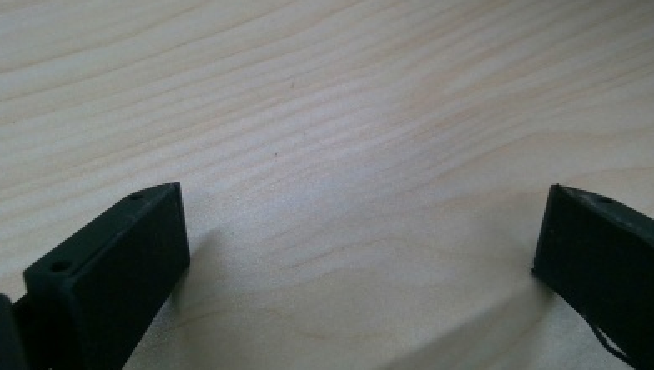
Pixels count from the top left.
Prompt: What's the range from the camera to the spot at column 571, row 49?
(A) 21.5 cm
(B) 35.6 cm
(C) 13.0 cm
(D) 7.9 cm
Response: (C) 13.0 cm

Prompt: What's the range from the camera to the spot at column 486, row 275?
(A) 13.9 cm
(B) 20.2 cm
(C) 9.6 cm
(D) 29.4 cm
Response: (C) 9.6 cm

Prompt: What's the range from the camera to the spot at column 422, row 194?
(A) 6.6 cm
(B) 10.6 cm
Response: (B) 10.6 cm

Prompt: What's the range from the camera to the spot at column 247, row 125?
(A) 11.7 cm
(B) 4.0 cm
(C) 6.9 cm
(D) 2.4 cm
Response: (A) 11.7 cm

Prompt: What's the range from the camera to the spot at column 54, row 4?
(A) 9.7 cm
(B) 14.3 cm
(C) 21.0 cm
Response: (B) 14.3 cm

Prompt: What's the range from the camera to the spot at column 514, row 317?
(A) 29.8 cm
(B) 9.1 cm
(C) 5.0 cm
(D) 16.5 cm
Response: (B) 9.1 cm

